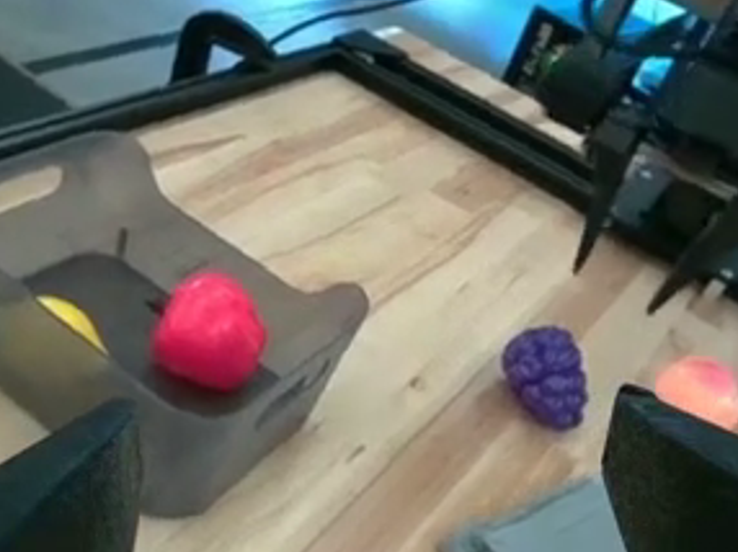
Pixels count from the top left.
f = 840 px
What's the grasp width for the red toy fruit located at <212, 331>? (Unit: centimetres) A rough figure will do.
5 cm
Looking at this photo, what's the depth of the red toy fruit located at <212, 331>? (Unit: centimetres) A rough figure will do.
43 cm
